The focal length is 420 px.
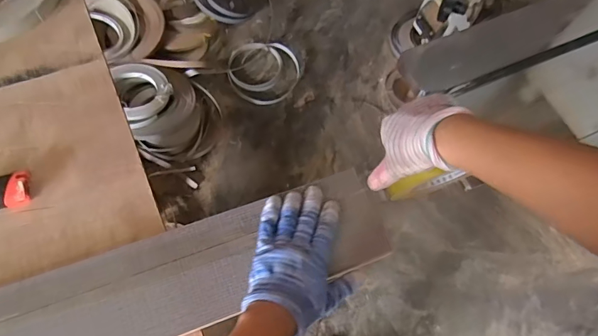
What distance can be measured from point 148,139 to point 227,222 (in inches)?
45.36

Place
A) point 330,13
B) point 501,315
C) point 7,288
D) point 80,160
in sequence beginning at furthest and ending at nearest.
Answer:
1. point 330,13
2. point 501,315
3. point 80,160
4. point 7,288

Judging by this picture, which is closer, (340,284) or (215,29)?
(340,284)

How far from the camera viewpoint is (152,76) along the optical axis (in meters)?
1.640

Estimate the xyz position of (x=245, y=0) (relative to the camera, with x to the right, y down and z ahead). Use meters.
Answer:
(-0.240, -0.736, 1.892)

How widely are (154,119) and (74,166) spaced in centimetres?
107.6

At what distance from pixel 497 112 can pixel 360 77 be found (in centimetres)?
57.7

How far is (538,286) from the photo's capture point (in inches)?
56.90

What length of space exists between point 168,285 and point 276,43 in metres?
1.516

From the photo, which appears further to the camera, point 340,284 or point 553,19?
point 553,19

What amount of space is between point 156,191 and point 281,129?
20.69 inches

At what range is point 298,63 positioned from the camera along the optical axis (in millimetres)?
1796

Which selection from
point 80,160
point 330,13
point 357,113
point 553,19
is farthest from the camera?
point 330,13

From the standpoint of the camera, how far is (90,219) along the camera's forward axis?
1.649 ft

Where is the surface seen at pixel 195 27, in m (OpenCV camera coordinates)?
(-0.436, -0.585, 1.775)

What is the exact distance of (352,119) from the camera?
1.667 m

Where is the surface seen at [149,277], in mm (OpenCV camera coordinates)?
(-168, 123, 463)

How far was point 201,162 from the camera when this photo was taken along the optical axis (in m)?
1.580

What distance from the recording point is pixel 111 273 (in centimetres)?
45.9

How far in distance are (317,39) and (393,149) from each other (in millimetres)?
1516

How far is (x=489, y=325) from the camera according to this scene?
141.6 cm

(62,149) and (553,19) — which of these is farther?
(553,19)

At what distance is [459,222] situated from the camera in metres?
1.516
